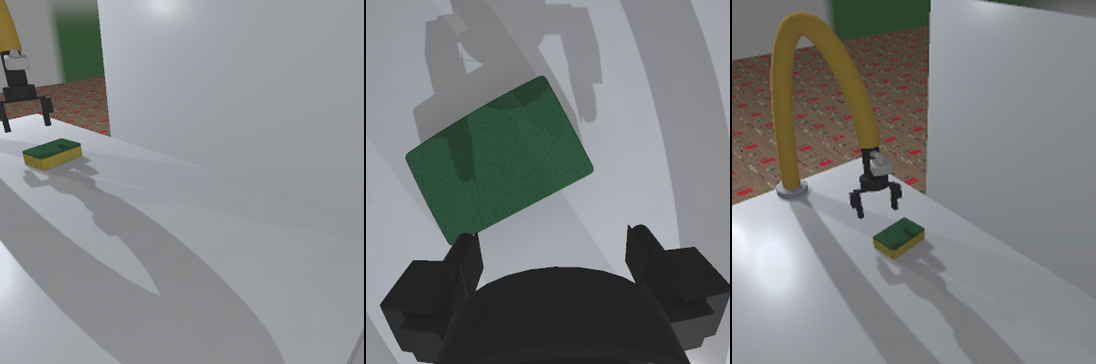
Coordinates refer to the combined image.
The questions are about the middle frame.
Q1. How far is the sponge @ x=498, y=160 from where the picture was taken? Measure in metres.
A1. roughly 0.177m

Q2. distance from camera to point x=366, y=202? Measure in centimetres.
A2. roughly 21.5cm

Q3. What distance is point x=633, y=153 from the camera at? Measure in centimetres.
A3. roughly 20.8cm

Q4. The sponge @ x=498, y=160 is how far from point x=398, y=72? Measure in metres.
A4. roughly 0.133m

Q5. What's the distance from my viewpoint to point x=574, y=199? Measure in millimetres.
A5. roughly 211mm

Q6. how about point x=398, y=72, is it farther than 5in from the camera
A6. yes

